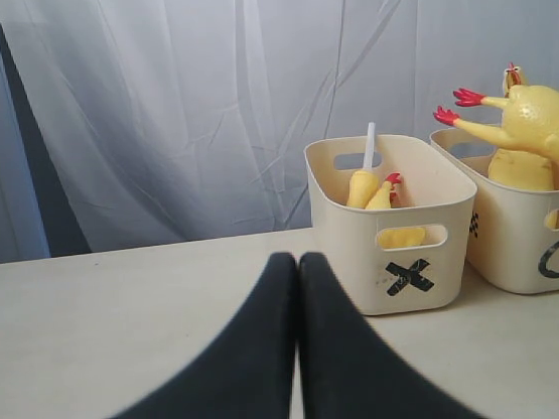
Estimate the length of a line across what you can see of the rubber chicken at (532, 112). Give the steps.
Physical span ≈ 7.6 cm
Edges: (522, 151), (540, 86)
Span in pixels = sqrt((540 - 522)^2 + (151 - 86)^2) = 67 px
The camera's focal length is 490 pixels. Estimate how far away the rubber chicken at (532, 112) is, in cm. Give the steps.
Distance from the camera = focal length * physical span / span in pixels = 490 * 7.6 / 67 = 55.6 cm
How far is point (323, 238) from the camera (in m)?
0.61
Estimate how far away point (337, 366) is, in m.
0.07
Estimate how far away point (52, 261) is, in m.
0.73
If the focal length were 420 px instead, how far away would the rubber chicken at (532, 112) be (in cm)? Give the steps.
Distance from the camera = focal length * physical span / span in pixels = 420 * 7.6 / 67 = 47.6 cm
